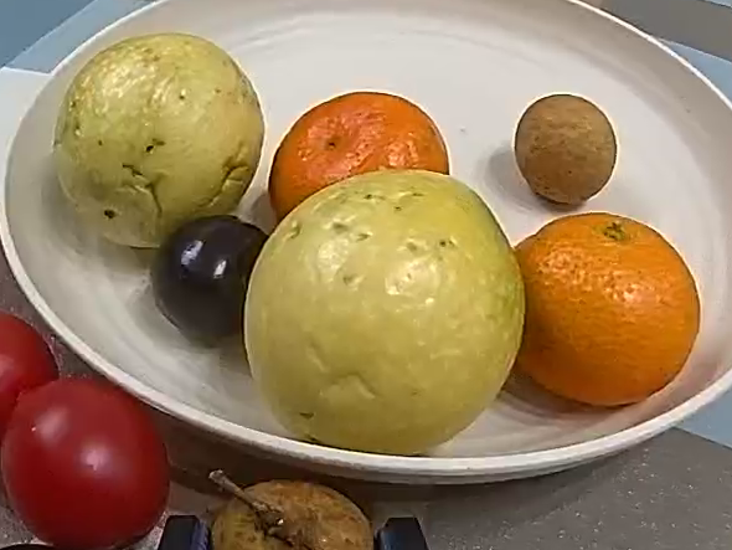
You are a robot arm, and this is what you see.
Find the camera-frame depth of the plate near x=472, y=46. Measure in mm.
234 millimeters or so.
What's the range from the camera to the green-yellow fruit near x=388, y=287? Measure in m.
It's roughly 0.112 meters from the lens.
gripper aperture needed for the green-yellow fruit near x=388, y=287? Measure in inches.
roughly 1.8 inches
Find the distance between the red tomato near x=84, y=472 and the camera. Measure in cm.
Close to 11.8 centimeters.
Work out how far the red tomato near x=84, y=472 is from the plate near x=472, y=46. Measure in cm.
It's about 19.2 centimeters.
